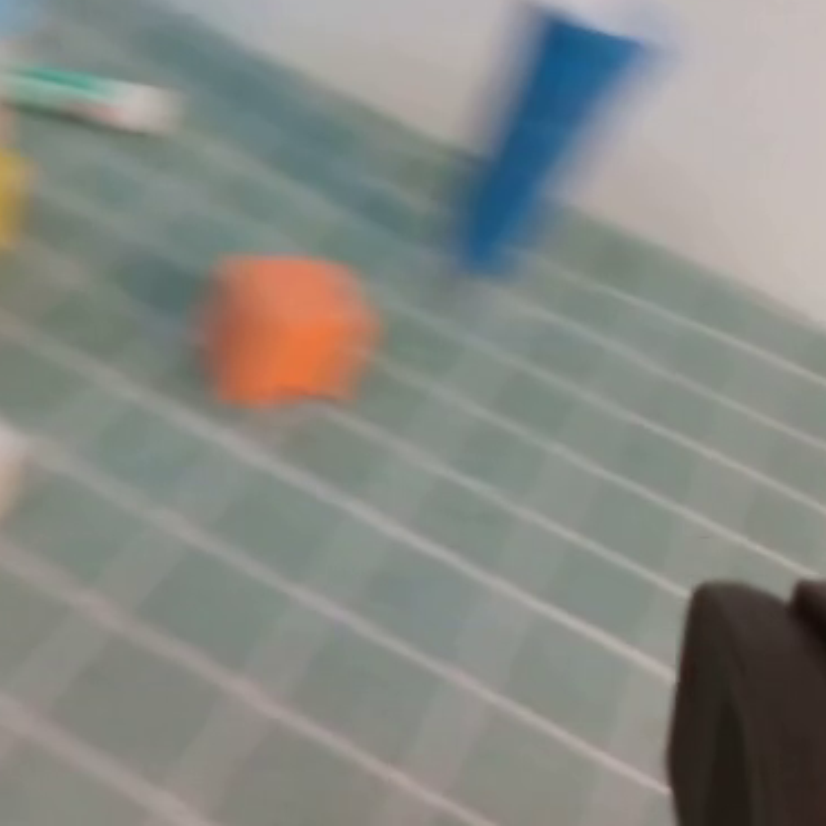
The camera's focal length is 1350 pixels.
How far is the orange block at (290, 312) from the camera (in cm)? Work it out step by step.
Actual size ≈ 4.8 cm
Endpoints: (290, 257), (290, 396)
Size in the image = 396 − 257 = 139 px
Distance from the camera = focal length × actual size / size in the image = 1350 × 4.8 / 139 = 46.6 cm
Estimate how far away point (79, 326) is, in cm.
43.7
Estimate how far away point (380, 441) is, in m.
0.426
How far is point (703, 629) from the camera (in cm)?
10.9
